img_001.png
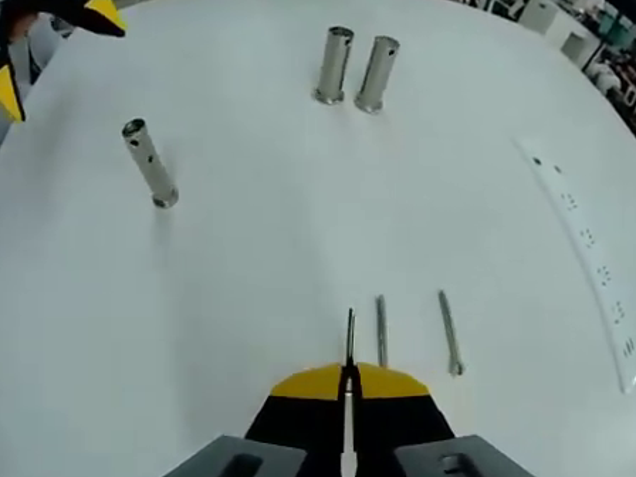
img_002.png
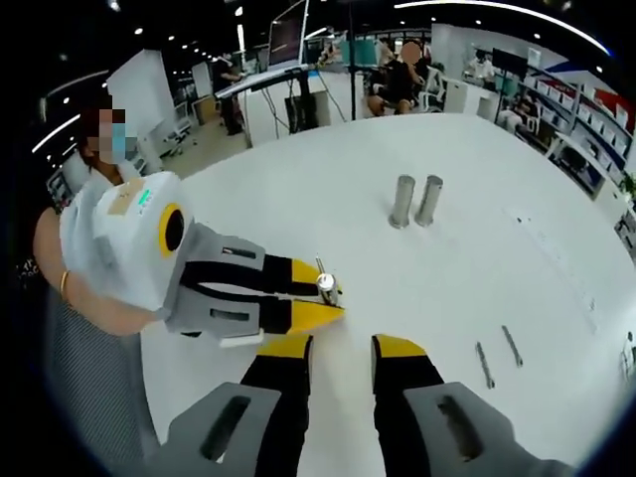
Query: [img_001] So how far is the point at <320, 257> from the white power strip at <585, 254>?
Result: 252 millimetres
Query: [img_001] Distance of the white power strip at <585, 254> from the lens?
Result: 200 millimetres
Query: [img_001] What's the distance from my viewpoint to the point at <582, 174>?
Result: 254 millimetres
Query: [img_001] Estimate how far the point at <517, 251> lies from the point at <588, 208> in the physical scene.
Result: 157 millimetres
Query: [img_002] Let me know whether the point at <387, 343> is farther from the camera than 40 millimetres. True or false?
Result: True
